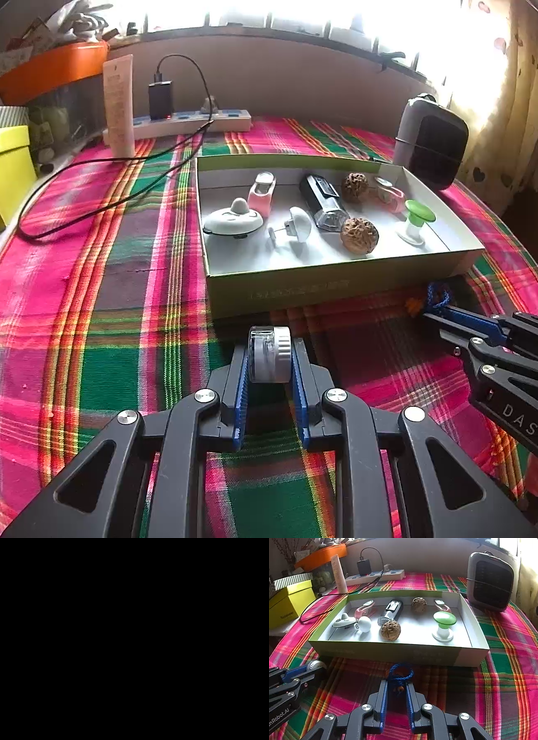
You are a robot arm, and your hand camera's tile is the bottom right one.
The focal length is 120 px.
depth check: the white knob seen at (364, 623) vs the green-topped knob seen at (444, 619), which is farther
the white knob
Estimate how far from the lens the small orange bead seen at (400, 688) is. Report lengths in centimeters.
~11.7 centimeters
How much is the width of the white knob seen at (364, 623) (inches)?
~0.8 inches
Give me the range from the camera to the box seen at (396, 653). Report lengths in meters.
~0.132 meters
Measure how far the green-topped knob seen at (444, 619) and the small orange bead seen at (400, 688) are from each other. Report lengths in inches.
~4.1 inches
